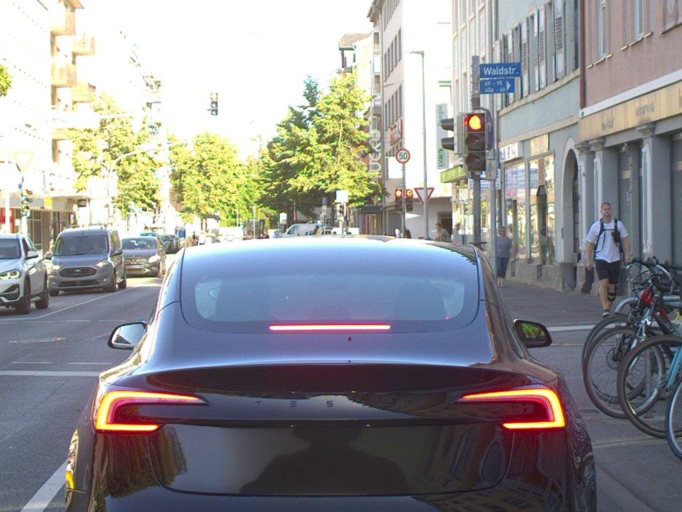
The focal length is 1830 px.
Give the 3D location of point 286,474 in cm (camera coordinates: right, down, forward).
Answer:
(-17, 68, 573)

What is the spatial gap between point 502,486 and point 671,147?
27.3 meters

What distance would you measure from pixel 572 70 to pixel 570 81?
30.1 inches

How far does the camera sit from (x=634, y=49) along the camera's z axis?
35.6 m

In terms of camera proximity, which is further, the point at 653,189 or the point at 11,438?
the point at 653,189

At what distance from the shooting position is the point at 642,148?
35095 mm

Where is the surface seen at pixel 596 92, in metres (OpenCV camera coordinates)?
(5.61, -3.58, 40.19)

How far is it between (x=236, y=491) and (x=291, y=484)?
0.60 feet

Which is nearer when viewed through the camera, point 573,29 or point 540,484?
point 540,484

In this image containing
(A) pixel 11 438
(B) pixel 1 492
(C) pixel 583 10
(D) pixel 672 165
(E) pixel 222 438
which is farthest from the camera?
(C) pixel 583 10

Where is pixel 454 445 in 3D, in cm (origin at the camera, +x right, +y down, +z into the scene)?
(36, 60, 583)

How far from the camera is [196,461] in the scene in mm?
5742

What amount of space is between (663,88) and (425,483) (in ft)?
90.4

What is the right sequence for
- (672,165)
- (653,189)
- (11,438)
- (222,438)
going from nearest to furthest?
(222,438) → (11,438) → (672,165) → (653,189)

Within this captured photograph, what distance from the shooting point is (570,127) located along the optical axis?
43.9 meters

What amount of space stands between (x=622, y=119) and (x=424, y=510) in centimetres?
3151

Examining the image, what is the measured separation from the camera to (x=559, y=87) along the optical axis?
45790mm

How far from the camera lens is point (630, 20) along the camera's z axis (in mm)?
36154

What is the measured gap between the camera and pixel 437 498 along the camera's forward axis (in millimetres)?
5725

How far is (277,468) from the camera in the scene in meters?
5.76

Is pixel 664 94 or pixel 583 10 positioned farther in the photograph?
pixel 583 10

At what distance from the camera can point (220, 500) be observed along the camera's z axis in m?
5.72

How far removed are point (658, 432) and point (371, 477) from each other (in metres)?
7.02
